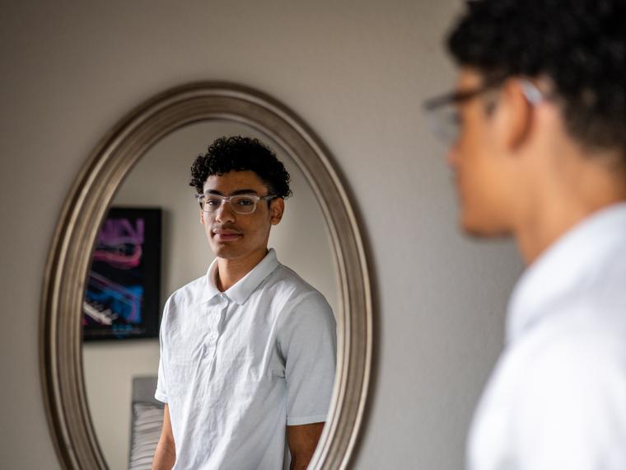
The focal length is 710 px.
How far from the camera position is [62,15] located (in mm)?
1431

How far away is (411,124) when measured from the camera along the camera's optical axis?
1.60 m

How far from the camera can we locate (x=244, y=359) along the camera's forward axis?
1.46m

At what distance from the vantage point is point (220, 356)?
145cm

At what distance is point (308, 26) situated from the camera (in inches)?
61.3

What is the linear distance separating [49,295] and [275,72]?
653 millimetres

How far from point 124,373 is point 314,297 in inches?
16.2

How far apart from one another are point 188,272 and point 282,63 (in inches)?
19.5

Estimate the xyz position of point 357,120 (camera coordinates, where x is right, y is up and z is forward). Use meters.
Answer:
(0.10, 0.25, 1.57)

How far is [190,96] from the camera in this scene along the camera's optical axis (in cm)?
146

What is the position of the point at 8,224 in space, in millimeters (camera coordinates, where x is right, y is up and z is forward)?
(-594, 20, 1396)

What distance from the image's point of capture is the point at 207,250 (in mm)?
1456

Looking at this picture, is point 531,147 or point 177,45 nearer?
point 531,147

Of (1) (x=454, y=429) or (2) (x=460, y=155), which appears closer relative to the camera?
(2) (x=460, y=155)

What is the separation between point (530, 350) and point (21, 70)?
3.90ft

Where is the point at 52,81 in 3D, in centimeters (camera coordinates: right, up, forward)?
(-52, 31, 142)

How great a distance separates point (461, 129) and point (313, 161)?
2.54 feet

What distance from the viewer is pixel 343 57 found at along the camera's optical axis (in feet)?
5.15

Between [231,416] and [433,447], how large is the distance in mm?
470

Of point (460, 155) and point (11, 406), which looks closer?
point (460, 155)

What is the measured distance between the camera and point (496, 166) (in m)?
0.72
